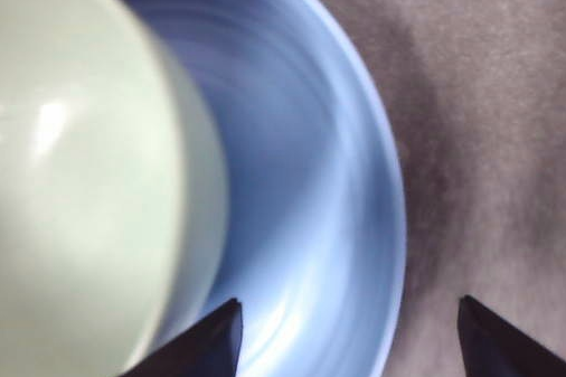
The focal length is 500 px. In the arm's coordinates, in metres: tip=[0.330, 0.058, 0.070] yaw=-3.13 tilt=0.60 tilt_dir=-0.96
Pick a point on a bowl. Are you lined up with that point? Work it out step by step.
Bowl: at (59, 207)
Going straight down, the gripper lands at: (379, 305)
Offset right in the picture: about -0.129 m
Offset up in the picture: about 0.030 m
Picture right, in the arm's axes = (cos(yaw), sin(yaw)) = (cos(-3.13), sin(-3.13)) = (-1.000, -0.012)
Picture up, in the arm's axes = (-sin(yaw), cos(yaw)) = (0.012, -1.000)
Move = offset right * picture right + offset up * picture up = -0.129 * (-1.000, -0.012) + 0.030 * (0.012, -1.000) = (0.129, -0.028) m
New position = tip + move = (0.330, 0.058) + (0.129, -0.028) = (0.459, 0.030) m
Distance to move = sqrt(0.129^2 + (-0.028)^2) = 0.132 m
Lined up (within 0.02 m)? 0.132 >= 0.02, so no
